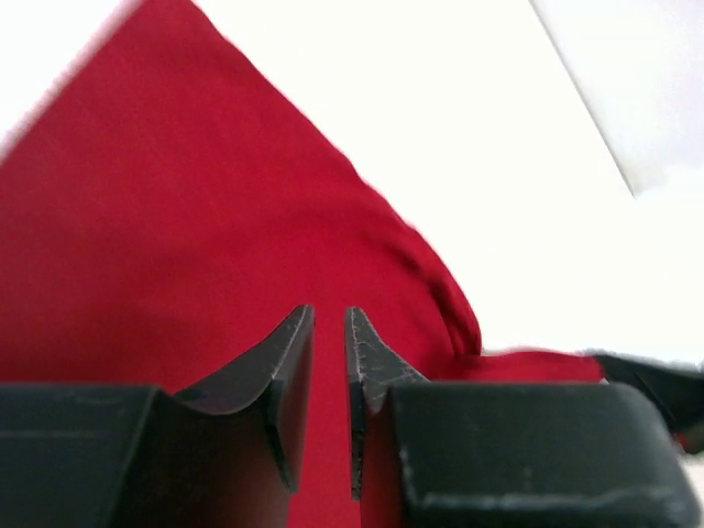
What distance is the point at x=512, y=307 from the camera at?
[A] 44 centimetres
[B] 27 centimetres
[A]
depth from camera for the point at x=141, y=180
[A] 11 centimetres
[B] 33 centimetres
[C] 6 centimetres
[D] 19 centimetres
[D]
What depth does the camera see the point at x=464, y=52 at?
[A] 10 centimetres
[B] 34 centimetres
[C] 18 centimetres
[B]
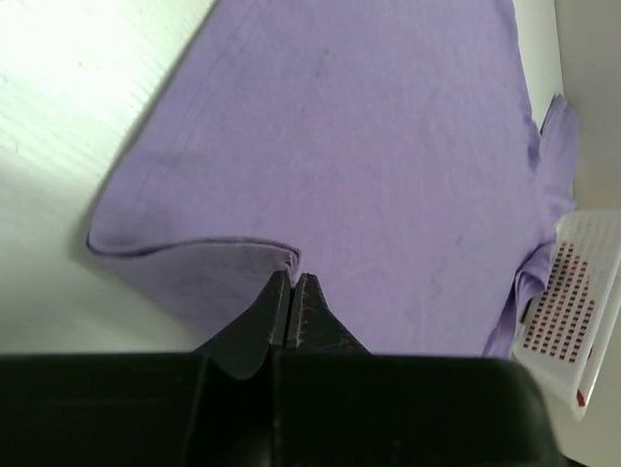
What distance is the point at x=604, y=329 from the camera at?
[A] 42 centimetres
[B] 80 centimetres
[B]
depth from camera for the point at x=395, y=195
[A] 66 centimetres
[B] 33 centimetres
[B]
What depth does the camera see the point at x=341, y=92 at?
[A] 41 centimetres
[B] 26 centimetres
[B]
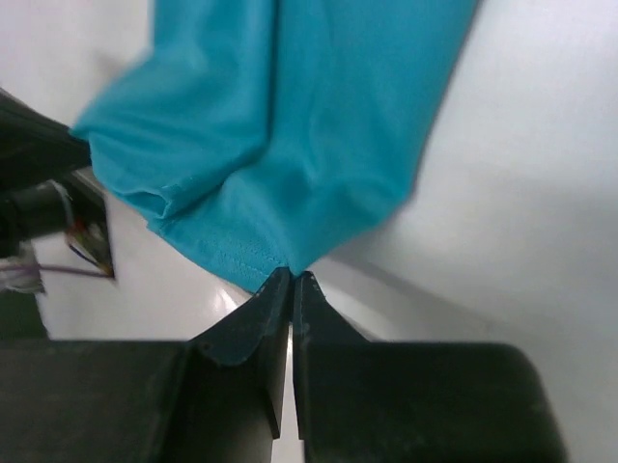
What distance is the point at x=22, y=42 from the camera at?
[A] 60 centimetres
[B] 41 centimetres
[B]
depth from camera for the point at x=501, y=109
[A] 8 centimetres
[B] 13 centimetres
[B]
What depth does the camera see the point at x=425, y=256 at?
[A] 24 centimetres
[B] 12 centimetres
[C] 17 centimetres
[C]
